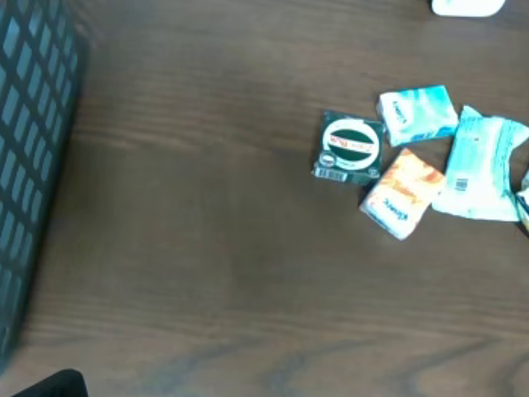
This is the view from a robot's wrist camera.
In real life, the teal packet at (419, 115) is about 7.5 cm long.
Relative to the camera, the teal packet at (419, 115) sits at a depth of 49.5 cm.
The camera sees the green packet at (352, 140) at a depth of 48.2 cm.
